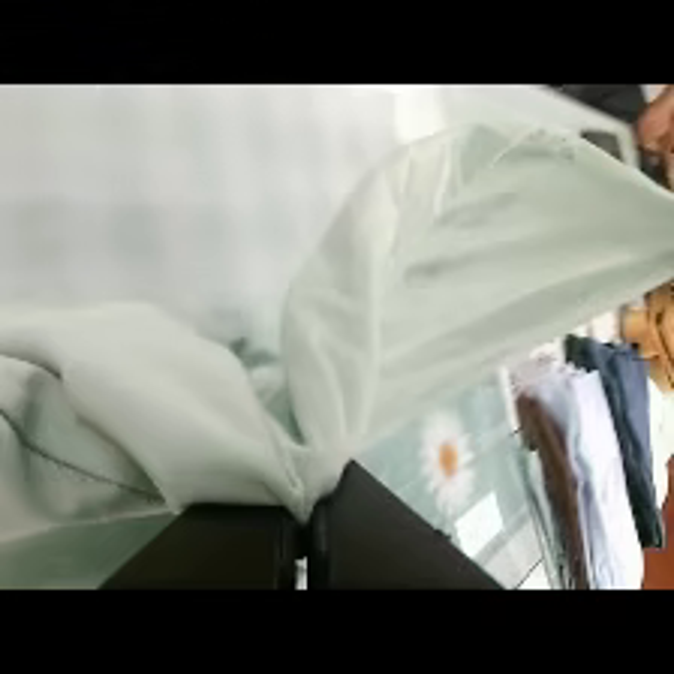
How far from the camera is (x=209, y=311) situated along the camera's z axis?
56.6cm

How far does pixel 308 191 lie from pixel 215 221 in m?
0.134

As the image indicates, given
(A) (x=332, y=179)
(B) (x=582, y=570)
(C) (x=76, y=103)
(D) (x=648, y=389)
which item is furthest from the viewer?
(D) (x=648, y=389)

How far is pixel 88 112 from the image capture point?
1.632ft

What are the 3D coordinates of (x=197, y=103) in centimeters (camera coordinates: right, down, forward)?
(-9.5, -20.0, 58.9)

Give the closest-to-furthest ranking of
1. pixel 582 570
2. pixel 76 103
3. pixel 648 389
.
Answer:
1. pixel 76 103
2. pixel 582 570
3. pixel 648 389

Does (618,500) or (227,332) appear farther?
(618,500)

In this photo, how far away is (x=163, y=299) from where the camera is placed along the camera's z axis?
1.744 feet

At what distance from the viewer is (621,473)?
3.700 feet

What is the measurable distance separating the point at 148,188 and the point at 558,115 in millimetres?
1023

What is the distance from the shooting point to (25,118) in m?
0.459

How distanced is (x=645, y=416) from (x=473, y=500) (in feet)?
2.085

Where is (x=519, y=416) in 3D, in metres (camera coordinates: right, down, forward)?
(0.269, 0.089, 0.949)

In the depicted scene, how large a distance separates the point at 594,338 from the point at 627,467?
0.221 m

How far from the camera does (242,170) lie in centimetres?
61.3

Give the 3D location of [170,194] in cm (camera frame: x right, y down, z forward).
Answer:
(-10.9, -11.7, 54.7)

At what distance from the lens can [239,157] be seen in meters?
0.613

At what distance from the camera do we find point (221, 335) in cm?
56.7

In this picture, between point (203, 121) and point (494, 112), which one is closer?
point (203, 121)

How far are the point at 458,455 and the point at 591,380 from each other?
1.303 feet

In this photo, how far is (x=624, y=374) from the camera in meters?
1.262

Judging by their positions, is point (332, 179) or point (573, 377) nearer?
point (332, 179)

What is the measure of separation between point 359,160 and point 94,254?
1.188ft
